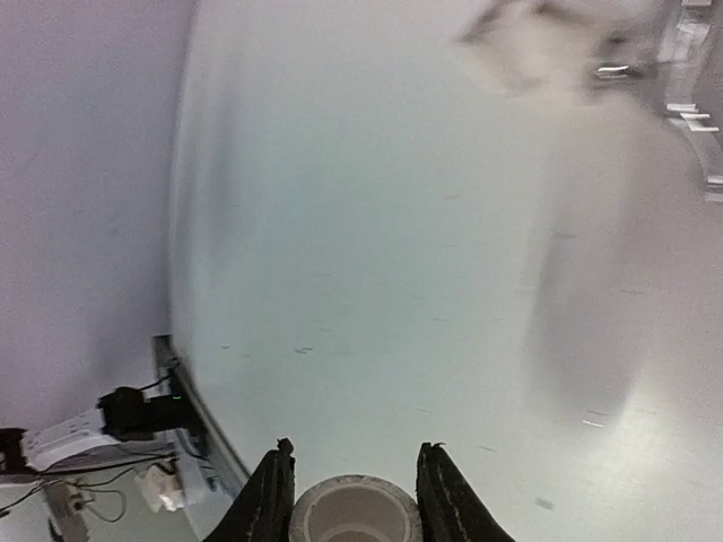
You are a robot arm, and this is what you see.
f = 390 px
- The white fitting at <354, 510> or point <247, 366>, which one's closer?
- the white fitting at <354, 510>
- From the camera, how far is point <73, 434>, in metres?
- 0.490 m
- Could you work out the distance between the white fitting at <354, 510> and point <668, 173>, in metres?
- 0.150 m
- What is the true 3D distance from point <580, 87> to point <528, 488>, in metres?
- 0.186 m
